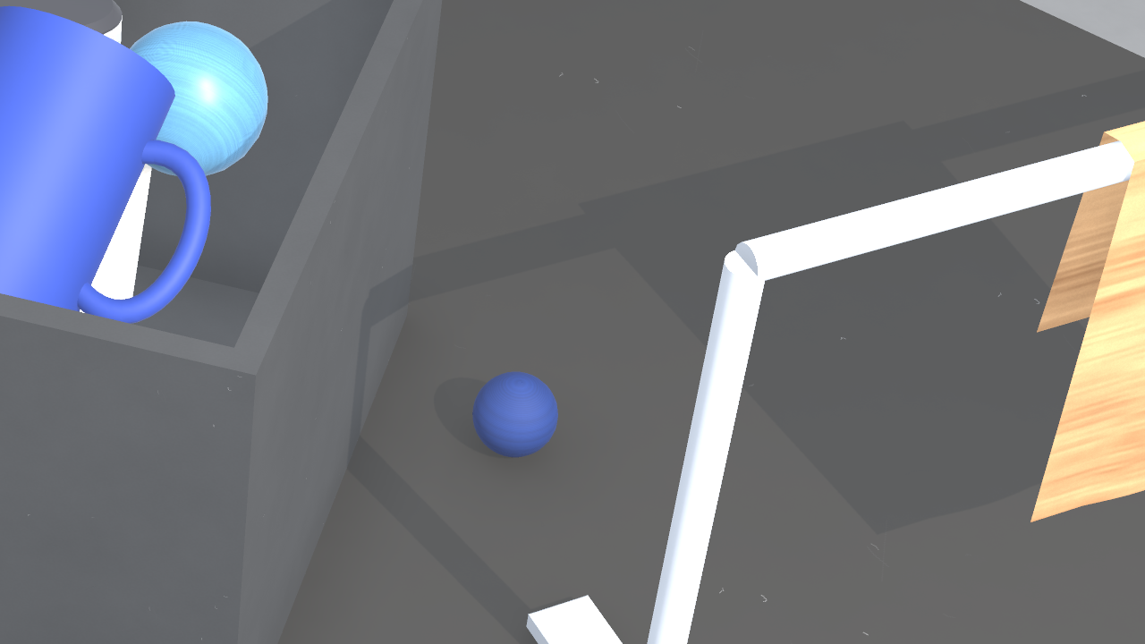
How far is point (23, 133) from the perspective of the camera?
1.140 meters

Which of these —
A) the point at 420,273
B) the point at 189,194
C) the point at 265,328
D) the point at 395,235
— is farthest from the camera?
the point at 420,273

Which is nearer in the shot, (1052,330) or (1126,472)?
(1126,472)

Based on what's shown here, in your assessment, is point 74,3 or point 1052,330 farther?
point 1052,330

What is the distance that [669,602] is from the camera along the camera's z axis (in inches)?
46.90

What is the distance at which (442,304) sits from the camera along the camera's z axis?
1.461m

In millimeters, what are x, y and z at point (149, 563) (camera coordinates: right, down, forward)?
(-165, 95, 1157)

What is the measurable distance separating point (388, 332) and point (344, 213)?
0.690 feet

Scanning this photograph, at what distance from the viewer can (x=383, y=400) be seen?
55.27 inches

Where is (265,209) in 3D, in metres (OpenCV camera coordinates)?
(-0.146, -0.054, 1.412)

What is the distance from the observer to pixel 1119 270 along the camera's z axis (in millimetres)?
1186

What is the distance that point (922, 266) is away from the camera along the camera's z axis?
1.529m

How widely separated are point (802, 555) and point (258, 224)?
30.4 centimetres

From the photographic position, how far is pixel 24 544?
1.165 m

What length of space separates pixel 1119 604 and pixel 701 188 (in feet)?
1.097

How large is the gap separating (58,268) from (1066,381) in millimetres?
556

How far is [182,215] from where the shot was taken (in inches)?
56.09

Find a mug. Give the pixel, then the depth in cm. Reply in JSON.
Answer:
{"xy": [82, 163], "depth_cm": 114.8}
